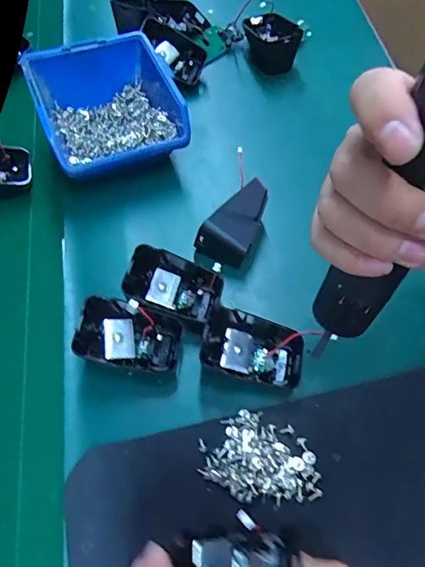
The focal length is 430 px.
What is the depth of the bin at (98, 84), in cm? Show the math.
Opposite edges: (39, 120), (171, 77)
True size: about 12.5 cm
Apparent size = sqrt((171 - 39)^2 + (120 - 77)^2) = 139 px
Distance from the camera = focal length * true size / apparent size = 430 * 12.5 / 139 = 38.7 cm
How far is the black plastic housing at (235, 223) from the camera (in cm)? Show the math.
Opposite edges: (258, 179), (206, 257)
True size: about 7.5 cm
Apparent size = sqrt((258 - 206)^2 + (257 - 179)^2) = 94 px
Distance from the camera = focal length * true size / apparent size = 430 * 7.5 / 94 = 34.3 cm
